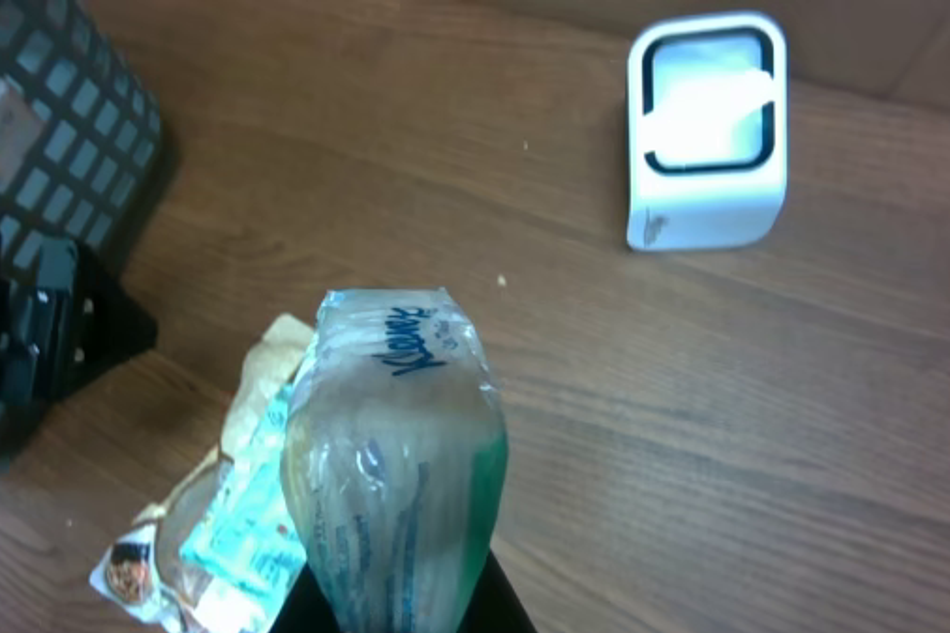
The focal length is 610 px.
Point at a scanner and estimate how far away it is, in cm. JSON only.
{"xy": [706, 130], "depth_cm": 36.1}
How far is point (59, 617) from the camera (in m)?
0.442
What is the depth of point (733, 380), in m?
0.384
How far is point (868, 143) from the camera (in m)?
0.406
